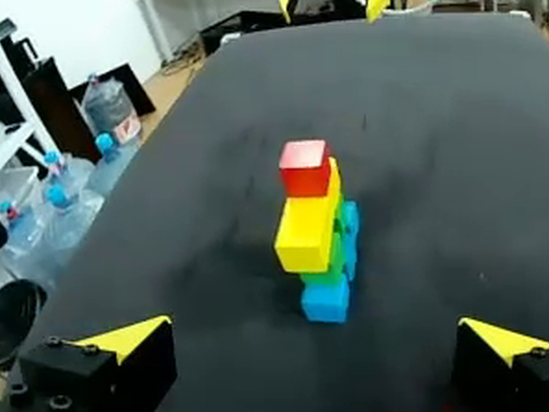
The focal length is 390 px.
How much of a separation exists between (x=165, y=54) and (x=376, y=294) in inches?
121.44

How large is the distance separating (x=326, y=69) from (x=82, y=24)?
222.0 centimetres

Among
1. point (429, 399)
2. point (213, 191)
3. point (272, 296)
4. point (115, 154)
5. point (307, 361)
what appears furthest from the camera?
point (115, 154)

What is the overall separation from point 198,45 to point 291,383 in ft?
10.905

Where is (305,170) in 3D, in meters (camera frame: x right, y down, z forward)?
(0.022, -0.024, 0.268)

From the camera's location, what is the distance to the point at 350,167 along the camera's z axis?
43.4 cm

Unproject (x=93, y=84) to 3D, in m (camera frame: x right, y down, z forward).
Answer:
(-1.044, -0.671, 1.969)

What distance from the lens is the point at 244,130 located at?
54.6 cm

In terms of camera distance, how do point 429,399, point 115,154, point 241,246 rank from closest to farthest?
1. point 429,399
2. point 241,246
3. point 115,154

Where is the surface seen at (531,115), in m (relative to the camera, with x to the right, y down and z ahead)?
(0.330, -0.114, 0.414)

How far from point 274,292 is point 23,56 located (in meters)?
2.006

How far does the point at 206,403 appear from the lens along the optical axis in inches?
11.07

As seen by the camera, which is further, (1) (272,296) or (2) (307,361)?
(1) (272,296)

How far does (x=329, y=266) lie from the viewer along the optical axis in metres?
0.280

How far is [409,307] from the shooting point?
0.971 ft

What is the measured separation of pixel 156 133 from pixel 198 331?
1.248ft

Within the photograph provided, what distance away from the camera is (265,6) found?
3129 millimetres

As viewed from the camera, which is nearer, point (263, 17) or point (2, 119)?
point (2, 119)

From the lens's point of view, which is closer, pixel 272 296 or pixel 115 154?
pixel 272 296

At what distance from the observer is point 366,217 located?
376 millimetres

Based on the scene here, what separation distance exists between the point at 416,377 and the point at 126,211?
0.393m

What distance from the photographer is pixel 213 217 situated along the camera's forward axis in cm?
43.5

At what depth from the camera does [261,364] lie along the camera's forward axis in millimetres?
296
